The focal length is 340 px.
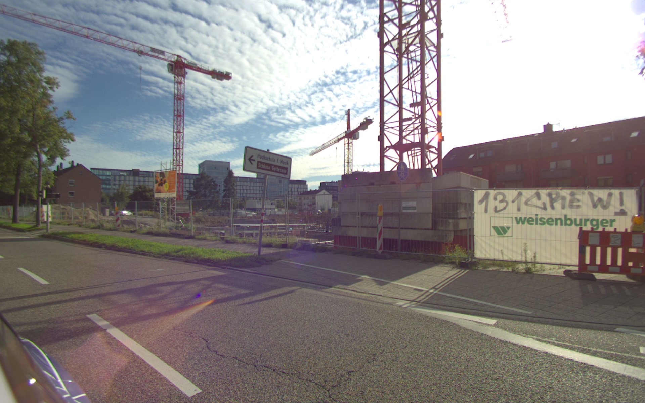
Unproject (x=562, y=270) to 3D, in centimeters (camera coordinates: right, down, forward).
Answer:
(602, 167, 825)

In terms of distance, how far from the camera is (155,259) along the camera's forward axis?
11094mm

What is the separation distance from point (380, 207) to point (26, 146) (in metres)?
28.1

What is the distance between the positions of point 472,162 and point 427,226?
51075 mm

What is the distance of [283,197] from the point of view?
13.2 m

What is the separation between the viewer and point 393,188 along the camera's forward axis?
485 inches

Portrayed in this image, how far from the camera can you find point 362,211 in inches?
518

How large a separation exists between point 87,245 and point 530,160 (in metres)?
54.3

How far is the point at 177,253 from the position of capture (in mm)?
11365

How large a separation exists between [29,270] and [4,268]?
90cm

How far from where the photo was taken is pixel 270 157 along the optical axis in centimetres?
1021

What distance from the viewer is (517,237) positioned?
8.25 meters

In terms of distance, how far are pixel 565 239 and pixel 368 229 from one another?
6367mm

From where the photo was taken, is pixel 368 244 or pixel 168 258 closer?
pixel 168 258

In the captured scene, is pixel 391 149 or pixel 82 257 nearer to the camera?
pixel 82 257

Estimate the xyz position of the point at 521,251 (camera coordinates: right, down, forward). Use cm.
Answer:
(503, 123, 828)

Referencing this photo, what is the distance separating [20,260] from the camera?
10.5 metres

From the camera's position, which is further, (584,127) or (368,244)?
(584,127)

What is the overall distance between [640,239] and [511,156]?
50551mm

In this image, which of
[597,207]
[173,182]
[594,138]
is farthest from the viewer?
[594,138]

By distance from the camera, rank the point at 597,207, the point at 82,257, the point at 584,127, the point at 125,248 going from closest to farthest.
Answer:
the point at 597,207, the point at 82,257, the point at 125,248, the point at 584,127

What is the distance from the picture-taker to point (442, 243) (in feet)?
38.1

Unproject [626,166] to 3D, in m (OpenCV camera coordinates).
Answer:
(37.86, -4.01, 41.10)
